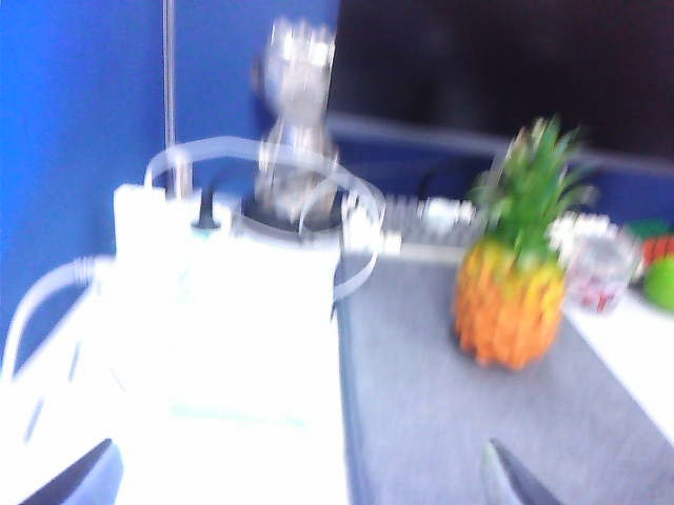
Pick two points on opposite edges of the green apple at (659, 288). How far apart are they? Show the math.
Physical span: about 6.3 cm
Endpoints: (659, 260), (659, 305)
Span in pixels = 305 - 260 = 45 px
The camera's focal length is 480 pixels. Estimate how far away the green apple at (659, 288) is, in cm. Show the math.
Distance from the camera = focal length * physical span / span in pixels = 480 * 6.3 / 45 = 67.2 cm
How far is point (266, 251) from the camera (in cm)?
64.4
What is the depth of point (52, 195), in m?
0.411
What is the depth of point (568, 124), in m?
0.621
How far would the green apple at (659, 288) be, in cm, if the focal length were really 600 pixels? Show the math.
Distance from the camera = focal length * physical span / span in pixels = 600 * 6.3 / 45 = 84.0 cm
